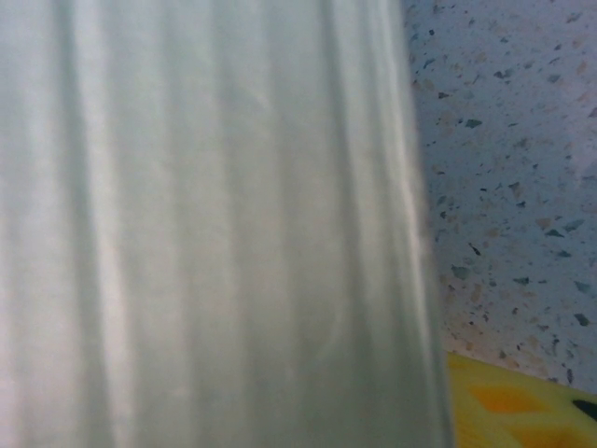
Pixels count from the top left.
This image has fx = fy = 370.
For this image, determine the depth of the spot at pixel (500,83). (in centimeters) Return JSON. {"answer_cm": 9.0}
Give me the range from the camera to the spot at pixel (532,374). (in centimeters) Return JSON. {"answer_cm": 8.7}
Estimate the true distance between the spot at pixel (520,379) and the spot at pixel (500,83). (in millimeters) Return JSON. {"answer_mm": 69}
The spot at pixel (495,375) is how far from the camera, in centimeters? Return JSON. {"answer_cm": 7.3}
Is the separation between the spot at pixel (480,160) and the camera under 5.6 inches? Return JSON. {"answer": true}
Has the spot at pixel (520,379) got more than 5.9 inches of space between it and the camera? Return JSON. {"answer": false}
